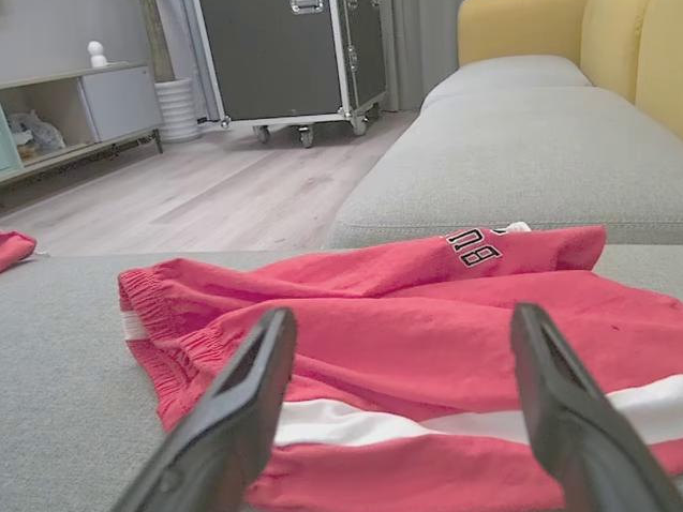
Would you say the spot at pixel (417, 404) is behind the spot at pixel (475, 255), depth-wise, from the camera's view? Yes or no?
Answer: No.
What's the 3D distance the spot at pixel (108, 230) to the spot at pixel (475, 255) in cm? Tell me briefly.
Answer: About 188.0 cm apart.
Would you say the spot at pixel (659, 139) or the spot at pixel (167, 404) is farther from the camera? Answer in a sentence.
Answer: I'd go with the spot at pixel (659, 139).
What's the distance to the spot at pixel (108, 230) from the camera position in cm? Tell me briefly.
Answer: Somewhere near 196.8 cm.
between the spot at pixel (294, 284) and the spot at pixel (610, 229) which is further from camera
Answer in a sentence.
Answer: The spot at pixel (610, 229) is further.
